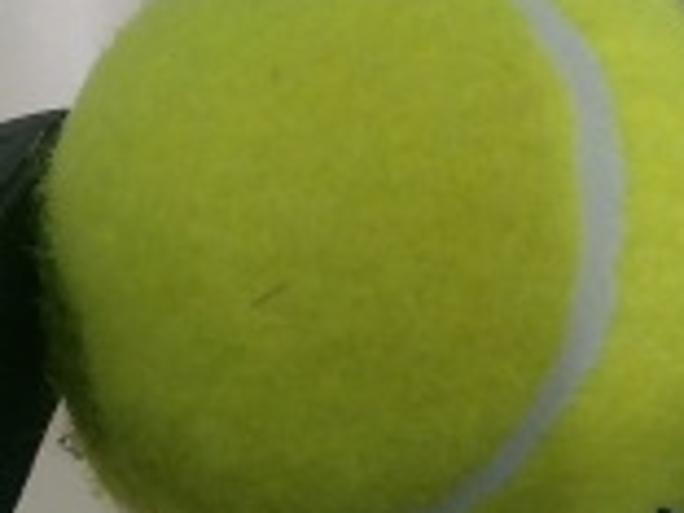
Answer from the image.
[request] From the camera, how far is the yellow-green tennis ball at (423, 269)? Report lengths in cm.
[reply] 6.4 cm.
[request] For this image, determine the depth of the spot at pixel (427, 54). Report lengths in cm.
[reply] 6.5 cm.
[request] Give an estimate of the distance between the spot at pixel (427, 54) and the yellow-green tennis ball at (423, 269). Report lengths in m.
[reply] 0.015 m.
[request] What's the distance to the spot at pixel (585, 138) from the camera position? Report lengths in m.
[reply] 0.063 m.
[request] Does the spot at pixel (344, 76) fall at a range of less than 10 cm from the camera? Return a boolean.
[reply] True
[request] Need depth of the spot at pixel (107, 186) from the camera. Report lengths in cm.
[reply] 7.2 cm.
